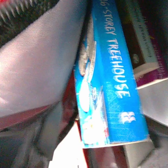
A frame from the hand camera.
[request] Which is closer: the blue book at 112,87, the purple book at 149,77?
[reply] The blue book is the nearer one.
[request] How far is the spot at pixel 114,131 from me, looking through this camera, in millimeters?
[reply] About 80 millimeters from the camera.
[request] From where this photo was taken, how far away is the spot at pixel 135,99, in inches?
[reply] Maybe 3.4 inches.
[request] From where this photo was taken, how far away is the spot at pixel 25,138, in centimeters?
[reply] The camera is 6.6 centimeters from the spot at pixel 25,138.
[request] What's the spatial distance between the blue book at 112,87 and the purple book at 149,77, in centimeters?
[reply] They're about 9.3 centimeters apart.
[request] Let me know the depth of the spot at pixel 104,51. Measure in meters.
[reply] I'd estimate 0.102 meters.
